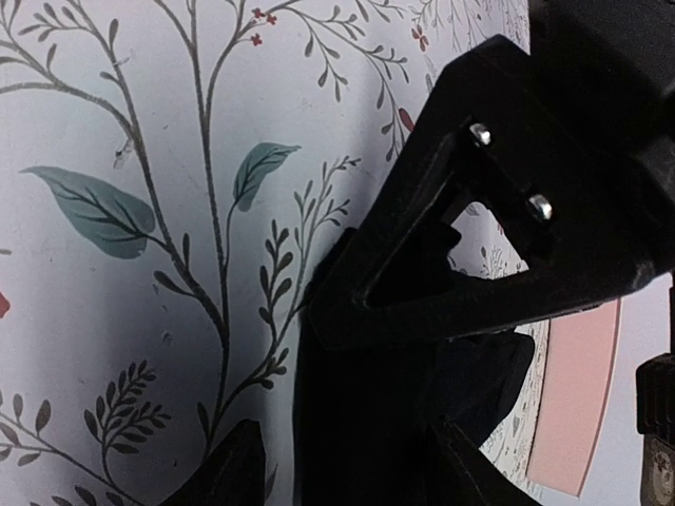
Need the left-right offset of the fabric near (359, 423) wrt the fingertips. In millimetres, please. Around 5 mm to the right.
